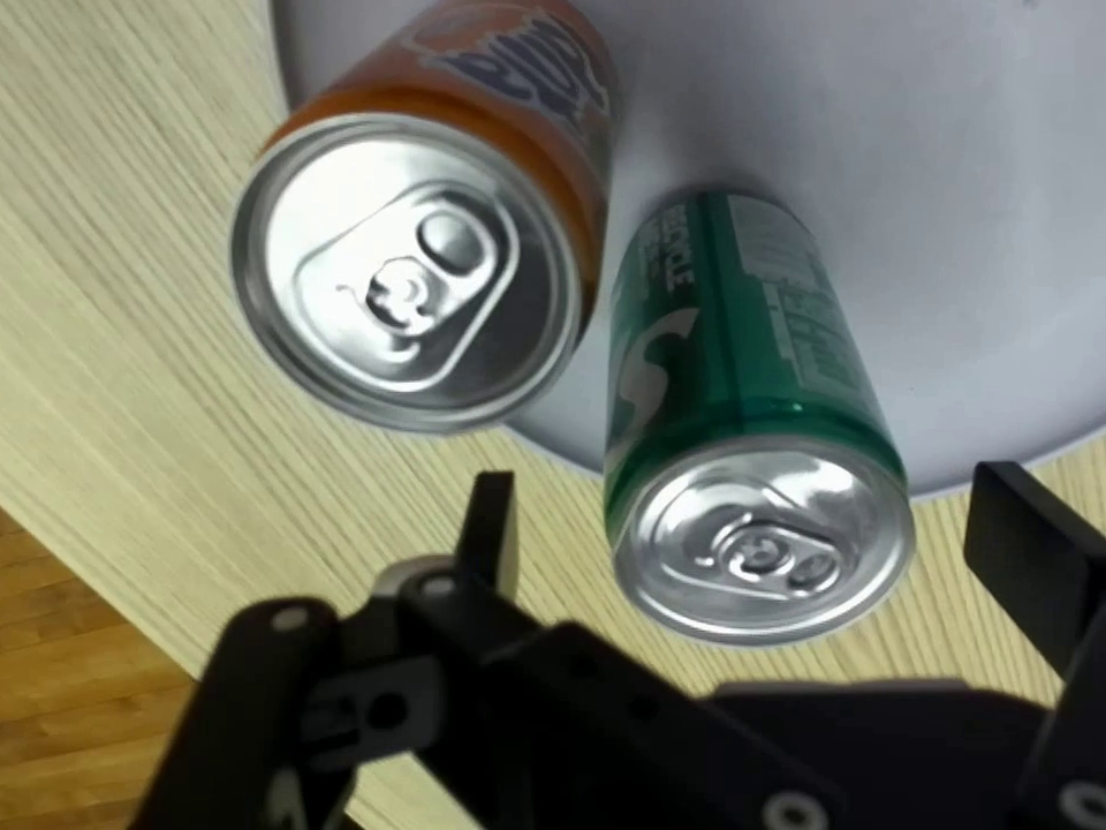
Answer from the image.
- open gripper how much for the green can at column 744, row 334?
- Approximately 5.1 cm
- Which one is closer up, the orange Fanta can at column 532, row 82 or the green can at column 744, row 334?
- The orange Fanta can
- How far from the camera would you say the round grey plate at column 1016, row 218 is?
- Approximately 22.0 cm
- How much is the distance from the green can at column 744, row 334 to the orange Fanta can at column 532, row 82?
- Approximately 5.9 cm
